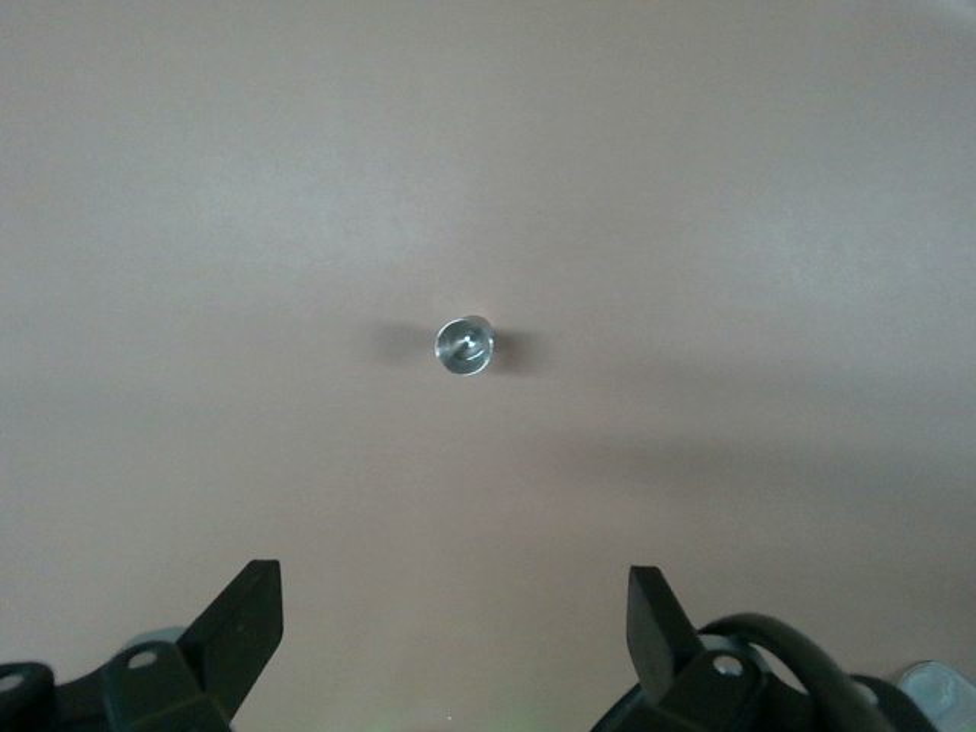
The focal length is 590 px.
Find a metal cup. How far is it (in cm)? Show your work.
Position in the image: (464, 342)
Edge pixels: (435, 345), (494, 345)
Span in the image = 494 - 435 = 59 px
Real span ~ 5.1 cm
Distance from the camera = focal length * real span / span in the image = 590 * 5.1 / 59 = 51.0 cm
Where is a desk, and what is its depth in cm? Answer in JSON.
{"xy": [763, 185], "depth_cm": 58.7}
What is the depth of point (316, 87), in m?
0.584
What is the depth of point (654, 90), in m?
0.576
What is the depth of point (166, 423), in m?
0.638
